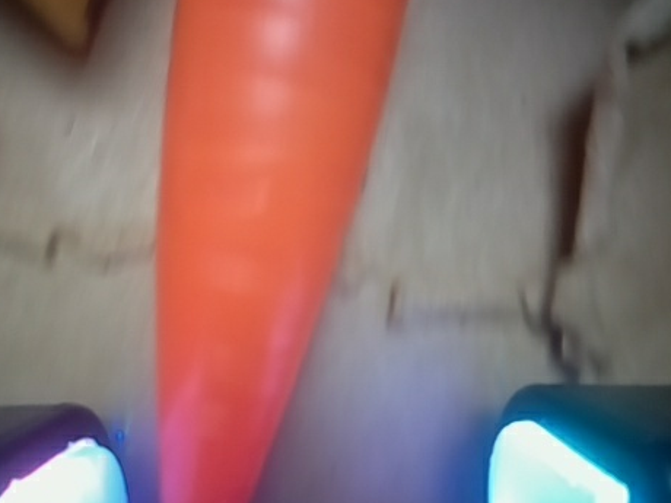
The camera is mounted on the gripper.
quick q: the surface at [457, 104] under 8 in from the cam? yes
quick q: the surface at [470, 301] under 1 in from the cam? no
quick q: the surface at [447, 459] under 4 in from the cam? yes
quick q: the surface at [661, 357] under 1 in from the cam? no
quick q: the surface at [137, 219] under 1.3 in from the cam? no
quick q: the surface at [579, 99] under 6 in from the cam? yes
